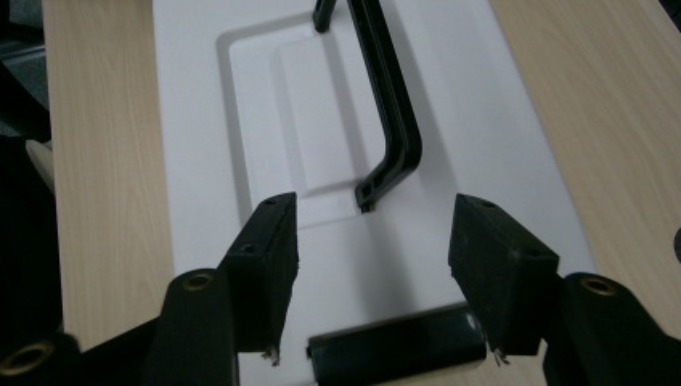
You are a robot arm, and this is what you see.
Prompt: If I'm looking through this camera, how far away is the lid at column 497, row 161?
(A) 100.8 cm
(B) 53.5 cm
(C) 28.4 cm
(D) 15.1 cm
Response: D

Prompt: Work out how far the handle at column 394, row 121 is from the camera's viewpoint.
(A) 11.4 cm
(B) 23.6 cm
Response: A

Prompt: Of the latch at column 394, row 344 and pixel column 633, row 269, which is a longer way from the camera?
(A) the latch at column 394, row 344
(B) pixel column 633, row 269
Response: B

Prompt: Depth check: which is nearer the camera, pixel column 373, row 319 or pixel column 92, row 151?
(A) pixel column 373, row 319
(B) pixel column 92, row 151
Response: A

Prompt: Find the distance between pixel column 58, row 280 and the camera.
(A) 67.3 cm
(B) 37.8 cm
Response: B

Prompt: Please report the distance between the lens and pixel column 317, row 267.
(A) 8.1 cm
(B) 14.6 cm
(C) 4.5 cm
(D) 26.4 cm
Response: B

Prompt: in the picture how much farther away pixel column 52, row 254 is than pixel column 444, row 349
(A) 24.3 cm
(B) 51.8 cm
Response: A

